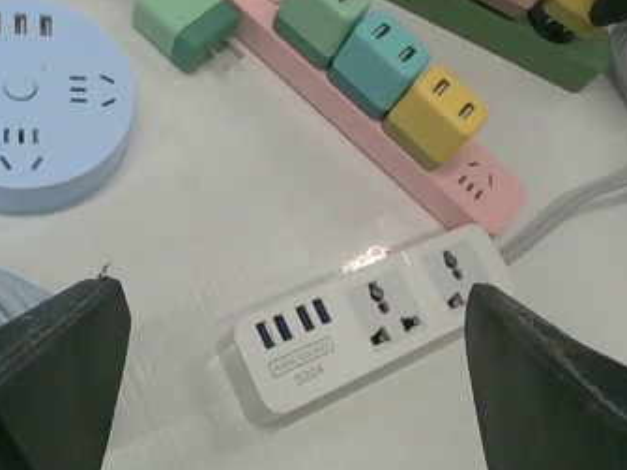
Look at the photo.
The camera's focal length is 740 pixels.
### Starting at the gripper's fingertips, how far do you go along each camera axis (x right, y down, z forward) to get to the green plug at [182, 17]? Answer in meters as x, y, z.
-0.069, -0.122, 0.250

### Using the camera's axis convention (x right, y down, z forward), give the vector in meters that goes from the gripper's fingertips to the pink power strip.
0.094, -0.030, 0.271

